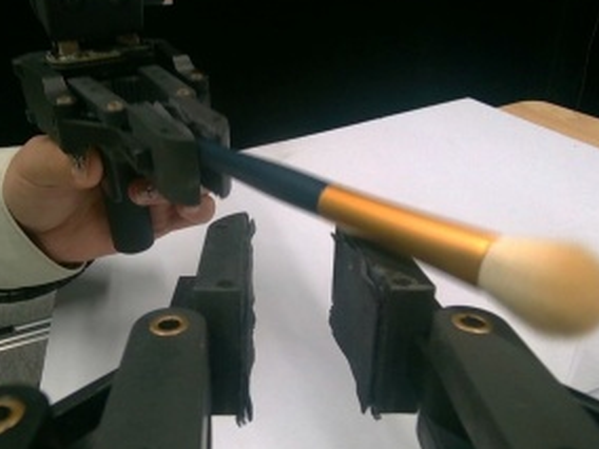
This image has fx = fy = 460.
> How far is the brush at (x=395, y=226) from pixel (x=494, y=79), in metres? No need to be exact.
The distance separating the brush at (x=395, y=226) and pixel (x=494, y=79) is roughly 1.31 m.
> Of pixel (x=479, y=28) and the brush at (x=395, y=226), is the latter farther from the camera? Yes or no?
no
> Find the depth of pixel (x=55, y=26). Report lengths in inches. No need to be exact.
The camera is separated from pixel (x=55, y=26) by 7 in.
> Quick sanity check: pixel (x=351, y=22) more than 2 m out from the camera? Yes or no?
no
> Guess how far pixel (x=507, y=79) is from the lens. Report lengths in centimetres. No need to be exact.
The camera sees pixel (x=507, y=79) at a depth of 125 cm.
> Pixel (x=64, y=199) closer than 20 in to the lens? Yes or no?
yes
